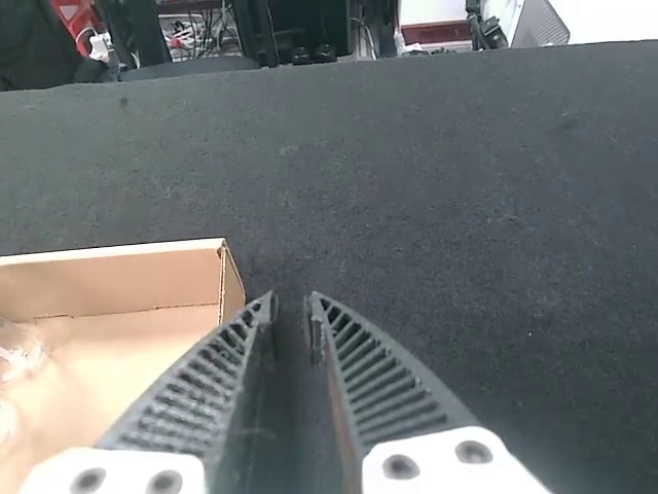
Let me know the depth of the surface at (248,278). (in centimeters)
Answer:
27.2 centimeters
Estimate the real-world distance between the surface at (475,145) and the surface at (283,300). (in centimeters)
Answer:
17.2 centimeters
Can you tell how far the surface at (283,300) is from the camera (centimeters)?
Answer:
26.1 centimeters
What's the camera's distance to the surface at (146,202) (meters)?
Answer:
0.317 meters
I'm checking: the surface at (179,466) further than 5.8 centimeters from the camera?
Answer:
yes
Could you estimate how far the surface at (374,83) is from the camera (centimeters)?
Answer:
37.4 centimeters
